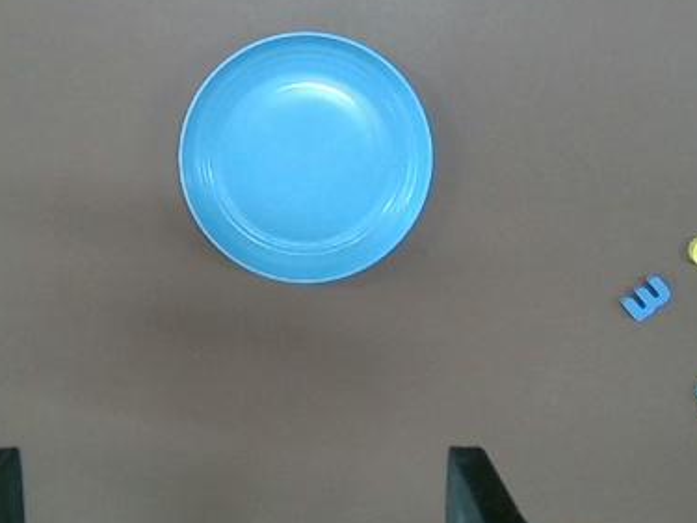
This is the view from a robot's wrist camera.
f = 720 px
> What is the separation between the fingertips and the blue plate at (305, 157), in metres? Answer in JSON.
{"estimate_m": 0.425}
